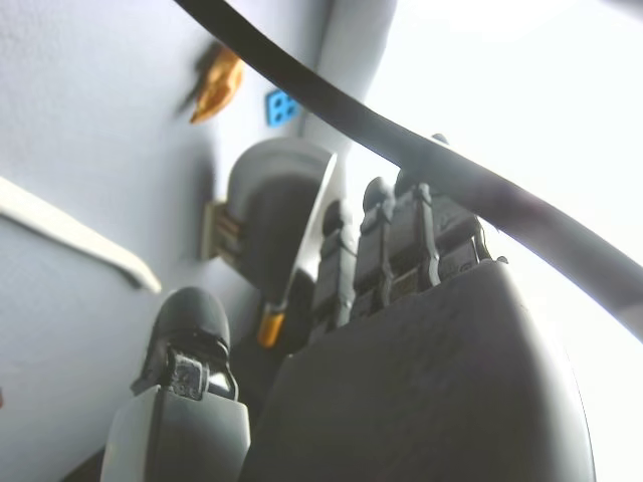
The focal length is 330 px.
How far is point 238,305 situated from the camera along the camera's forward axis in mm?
695

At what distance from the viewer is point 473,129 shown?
1.195 ft

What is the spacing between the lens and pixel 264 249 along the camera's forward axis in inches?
16.04

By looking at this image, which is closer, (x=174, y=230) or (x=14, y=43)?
(x=14, y=43)

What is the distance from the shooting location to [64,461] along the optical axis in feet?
1.785

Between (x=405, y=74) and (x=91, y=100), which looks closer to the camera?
(x=91, y=100)

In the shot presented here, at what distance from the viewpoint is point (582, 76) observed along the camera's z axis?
0.941 ft

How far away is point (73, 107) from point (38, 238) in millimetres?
118

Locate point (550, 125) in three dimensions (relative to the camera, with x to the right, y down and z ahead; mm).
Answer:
(209, -125, 324)

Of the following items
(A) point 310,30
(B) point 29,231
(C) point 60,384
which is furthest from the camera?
(C) point 60,384

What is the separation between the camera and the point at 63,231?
0.277 meters

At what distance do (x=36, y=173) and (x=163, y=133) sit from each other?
0.100m

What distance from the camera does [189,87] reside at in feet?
0.934

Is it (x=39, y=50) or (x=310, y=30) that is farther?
(x=310, y=30)

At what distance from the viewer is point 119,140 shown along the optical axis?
0.267 meters

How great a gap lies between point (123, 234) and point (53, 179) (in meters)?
0.096

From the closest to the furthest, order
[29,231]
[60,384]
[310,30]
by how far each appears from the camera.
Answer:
1. [29,231]
2. [310,30]
3. [60,384]

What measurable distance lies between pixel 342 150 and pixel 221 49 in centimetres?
19.2

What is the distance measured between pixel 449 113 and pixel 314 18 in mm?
176

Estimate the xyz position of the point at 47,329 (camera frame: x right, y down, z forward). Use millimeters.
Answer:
(-308, 84, 337)

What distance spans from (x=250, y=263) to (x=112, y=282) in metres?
0.156

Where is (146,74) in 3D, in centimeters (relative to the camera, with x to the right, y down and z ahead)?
(-15.0, -13.6, 24.9)

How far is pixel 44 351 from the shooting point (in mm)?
353
